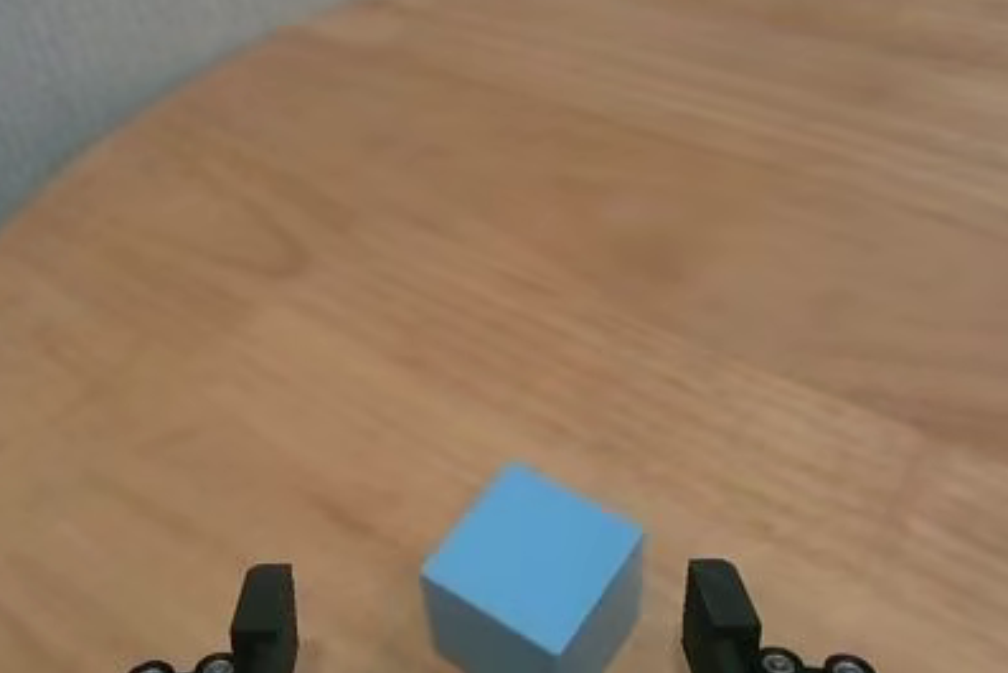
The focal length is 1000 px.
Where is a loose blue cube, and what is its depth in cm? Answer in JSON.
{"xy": [534, 590], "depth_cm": 17.2}
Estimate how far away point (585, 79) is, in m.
0.344
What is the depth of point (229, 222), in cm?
30.8
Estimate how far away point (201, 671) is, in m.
0.143
